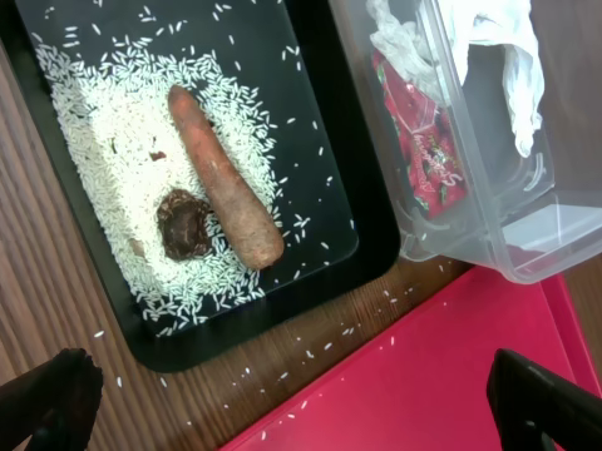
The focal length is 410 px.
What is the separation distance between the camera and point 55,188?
24.2 cm

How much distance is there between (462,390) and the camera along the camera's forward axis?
14.14 inches

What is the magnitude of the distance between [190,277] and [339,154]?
0.454ft

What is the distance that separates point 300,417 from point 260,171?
0.185m

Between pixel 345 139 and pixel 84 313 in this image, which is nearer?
pixel 84 313

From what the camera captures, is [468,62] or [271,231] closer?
[271,231]

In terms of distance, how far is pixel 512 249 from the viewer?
27.8 cm

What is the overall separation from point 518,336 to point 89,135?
394mm

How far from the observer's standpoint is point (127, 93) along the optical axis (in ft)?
0.825

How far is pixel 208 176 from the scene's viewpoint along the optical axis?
252mm

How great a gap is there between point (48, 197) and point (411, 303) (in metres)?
0.277

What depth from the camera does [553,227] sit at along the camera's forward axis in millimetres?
299

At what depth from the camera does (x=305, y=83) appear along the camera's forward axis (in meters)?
0.298

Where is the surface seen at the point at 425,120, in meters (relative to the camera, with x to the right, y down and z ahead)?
(0.097, -0.081, 0.317)

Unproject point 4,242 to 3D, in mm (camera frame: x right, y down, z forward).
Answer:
(-174, 10, 233)

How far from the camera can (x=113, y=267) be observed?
0.252 m

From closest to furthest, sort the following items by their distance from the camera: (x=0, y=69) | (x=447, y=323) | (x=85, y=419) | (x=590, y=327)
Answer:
(x=85, y=419) < (x=0, y=69) < (x=447, y=323) < (x=590, y=327)

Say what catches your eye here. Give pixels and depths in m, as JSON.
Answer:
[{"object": "sausage stick", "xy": [225, 176], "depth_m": 0.252}, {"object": "red wrapper", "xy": [419, 138], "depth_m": 0.315}, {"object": "black tray", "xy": [319, 138], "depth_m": 0.303}]
